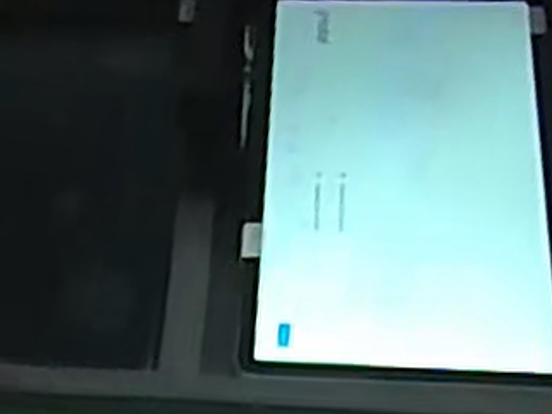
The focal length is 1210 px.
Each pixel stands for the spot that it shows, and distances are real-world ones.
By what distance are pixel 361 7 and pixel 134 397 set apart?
29.2 centimetres

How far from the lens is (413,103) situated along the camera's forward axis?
71.1 cm

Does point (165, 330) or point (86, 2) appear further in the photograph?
point (86, 2)

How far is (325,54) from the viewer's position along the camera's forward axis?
2.394 feet

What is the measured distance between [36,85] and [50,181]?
3.12 inches

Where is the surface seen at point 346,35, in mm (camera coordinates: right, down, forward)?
(43, -105, 737)

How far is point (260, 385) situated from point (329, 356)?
3.8 cm

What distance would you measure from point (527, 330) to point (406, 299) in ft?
0.20

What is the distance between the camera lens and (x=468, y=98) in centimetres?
70.9

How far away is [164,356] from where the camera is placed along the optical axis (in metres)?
0.60

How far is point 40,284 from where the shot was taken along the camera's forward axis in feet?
2.02

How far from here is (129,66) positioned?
0.72m

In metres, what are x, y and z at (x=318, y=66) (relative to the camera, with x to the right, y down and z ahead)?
(0.026, -0.084, 0.723)

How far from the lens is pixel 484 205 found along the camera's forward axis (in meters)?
0.66

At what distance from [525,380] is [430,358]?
4.7cm

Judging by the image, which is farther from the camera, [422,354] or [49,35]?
[49,35]

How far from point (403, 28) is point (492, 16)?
0.178 ft

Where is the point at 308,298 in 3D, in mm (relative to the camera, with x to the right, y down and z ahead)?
(17, 47, 631)

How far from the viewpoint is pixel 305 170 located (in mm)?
677

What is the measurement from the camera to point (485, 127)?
69.7 cm

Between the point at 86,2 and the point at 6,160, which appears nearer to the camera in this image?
the point at 6,160
